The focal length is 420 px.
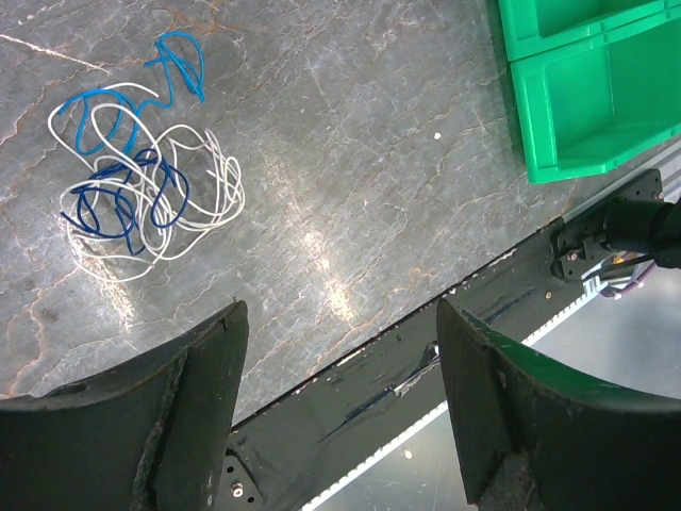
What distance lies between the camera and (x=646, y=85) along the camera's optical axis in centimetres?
44.8

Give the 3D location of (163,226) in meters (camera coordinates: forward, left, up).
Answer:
(0.285, 0.126, 0.021)

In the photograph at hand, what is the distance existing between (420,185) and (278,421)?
0.846 ft

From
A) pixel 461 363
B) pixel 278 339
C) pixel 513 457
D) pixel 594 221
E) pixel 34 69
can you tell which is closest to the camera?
pixel 513 457

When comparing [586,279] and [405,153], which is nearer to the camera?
[405,153]

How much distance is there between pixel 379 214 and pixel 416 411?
0.714 feet

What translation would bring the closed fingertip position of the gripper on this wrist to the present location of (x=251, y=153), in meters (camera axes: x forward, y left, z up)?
(0.182, 0.073, 0.101)

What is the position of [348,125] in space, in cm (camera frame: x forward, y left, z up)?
(36.0, -0.1, 11.4)

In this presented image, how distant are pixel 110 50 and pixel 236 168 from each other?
11.3 cm

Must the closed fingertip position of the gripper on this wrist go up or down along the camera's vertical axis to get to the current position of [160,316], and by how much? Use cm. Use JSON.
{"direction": "down", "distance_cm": 2.8}

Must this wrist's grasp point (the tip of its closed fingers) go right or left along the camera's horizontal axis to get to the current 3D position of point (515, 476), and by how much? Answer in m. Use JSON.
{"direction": "right", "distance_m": 0.035}

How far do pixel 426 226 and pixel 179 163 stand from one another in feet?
0.758

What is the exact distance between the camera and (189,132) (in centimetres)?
30.9

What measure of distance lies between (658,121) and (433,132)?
25.7 centimetres

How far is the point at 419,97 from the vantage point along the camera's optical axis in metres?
0.384

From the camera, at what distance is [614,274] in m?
0.542

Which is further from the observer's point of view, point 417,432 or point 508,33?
point 417,432

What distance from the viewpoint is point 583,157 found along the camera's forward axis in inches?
16.53

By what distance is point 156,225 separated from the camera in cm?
28.5

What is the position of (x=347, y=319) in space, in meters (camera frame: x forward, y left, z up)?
(0.395, 0.000, -0.060)

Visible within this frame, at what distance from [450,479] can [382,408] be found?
0.496ft

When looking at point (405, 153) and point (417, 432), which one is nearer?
point (405, 153)

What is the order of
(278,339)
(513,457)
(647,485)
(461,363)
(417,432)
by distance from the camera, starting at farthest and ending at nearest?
1. (417,432)
2. (278,339)
3. (461,363)
4. (513,457)
5. (647,485)

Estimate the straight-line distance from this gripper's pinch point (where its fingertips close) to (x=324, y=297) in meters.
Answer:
0.233

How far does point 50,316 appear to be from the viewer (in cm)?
29.4

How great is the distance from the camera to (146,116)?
0.971 ft

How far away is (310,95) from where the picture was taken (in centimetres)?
34.2
